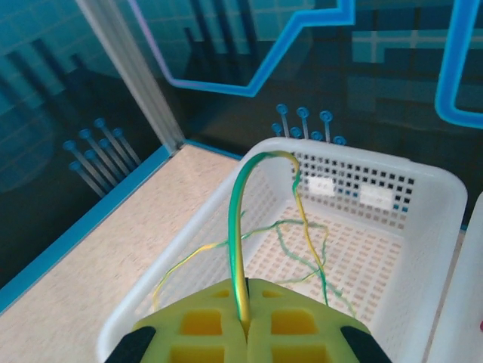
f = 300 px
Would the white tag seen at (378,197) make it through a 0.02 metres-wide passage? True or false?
false
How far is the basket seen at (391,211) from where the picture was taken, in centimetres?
37.4 centimetres
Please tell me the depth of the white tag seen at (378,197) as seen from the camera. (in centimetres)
37.5 centimetres
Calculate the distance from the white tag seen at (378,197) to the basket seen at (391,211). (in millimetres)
24 millimetres
